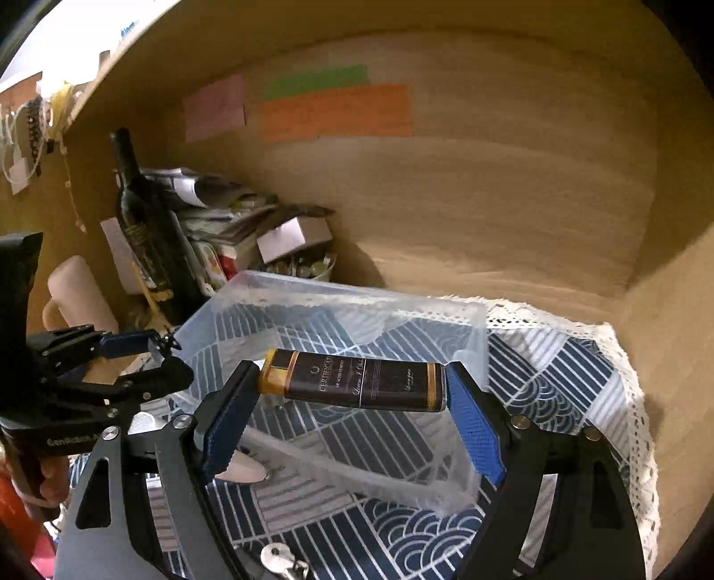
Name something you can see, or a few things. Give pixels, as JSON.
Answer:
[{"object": "keys", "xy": [279, 560]}]

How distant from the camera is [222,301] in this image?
0.864 ft

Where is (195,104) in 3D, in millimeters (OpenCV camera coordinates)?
(-255, -316, 318)

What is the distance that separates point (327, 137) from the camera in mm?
297

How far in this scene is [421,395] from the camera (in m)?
0.102

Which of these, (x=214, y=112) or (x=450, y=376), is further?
(x=214, y=112)

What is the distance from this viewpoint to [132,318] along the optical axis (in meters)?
0.360

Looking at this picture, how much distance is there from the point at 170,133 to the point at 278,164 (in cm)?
26.7

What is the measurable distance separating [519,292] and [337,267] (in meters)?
0.260

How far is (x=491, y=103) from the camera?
0.203m

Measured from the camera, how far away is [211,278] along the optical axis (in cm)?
36.2

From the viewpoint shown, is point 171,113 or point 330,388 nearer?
point 330,388

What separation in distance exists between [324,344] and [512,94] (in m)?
0.339

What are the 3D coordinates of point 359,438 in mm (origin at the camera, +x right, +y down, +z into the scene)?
(8, 117, 204)

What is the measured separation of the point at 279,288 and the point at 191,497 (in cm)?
27.0

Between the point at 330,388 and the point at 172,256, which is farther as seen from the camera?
the point at 172,256

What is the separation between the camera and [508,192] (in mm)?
253

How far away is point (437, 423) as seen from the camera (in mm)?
208
